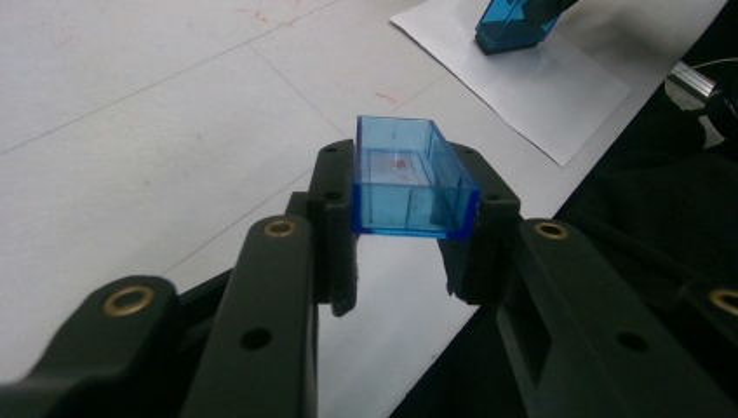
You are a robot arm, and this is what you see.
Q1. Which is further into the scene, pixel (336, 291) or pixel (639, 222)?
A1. pixel (639, 222)

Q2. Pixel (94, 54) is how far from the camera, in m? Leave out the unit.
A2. 0.202

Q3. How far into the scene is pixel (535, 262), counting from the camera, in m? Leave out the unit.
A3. 0.072

